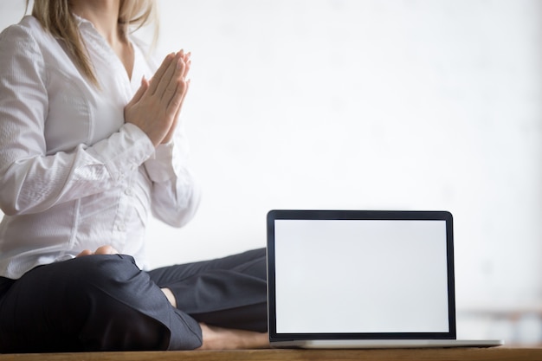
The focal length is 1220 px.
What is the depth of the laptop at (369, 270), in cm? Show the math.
Opposite edges: (270, 341), (502, 341)
True size ≈ 38.3 cm
Size in pixels = 502 - 270 = 232 px
Depth = focal length * true size / size in pixels = 1220 * 38.3 / 232 = 201.4 cm
